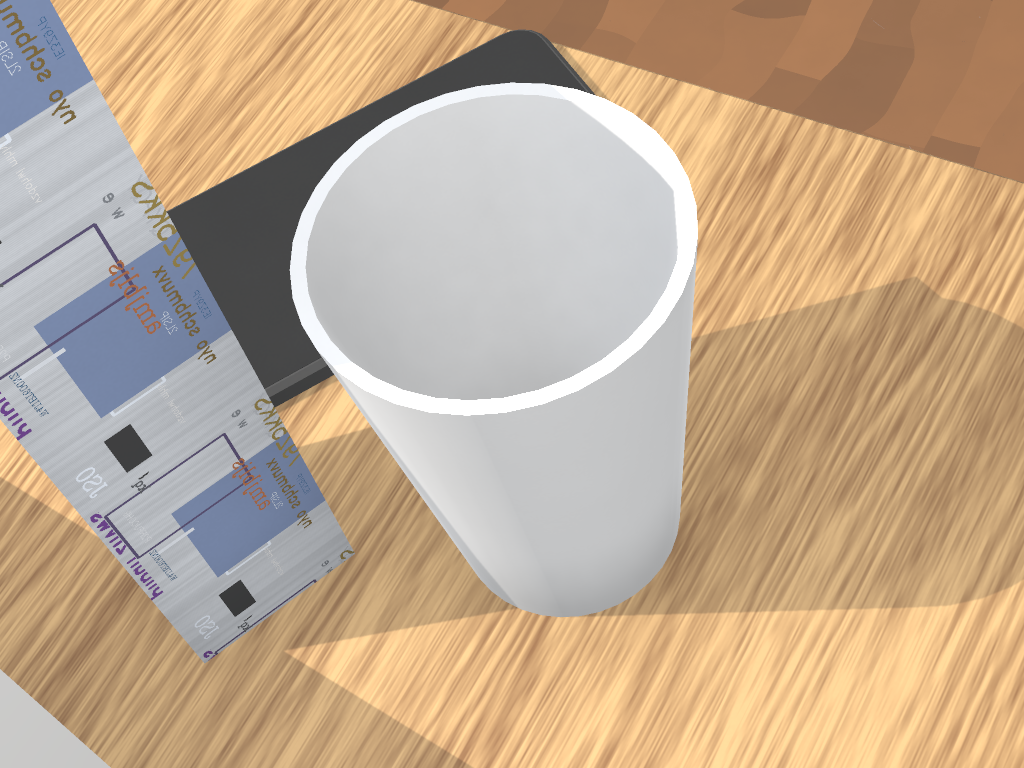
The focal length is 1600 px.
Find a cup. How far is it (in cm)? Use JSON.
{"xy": [511, 301], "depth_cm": 35.5}
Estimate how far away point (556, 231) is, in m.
0.337
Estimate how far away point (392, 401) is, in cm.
27.5
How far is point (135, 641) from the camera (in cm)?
38.3
